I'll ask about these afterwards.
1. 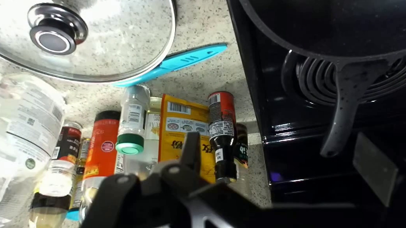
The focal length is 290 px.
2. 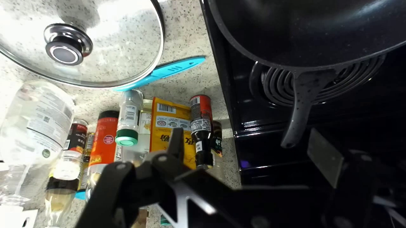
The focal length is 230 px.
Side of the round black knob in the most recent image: left.
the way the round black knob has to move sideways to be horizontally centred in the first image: right.
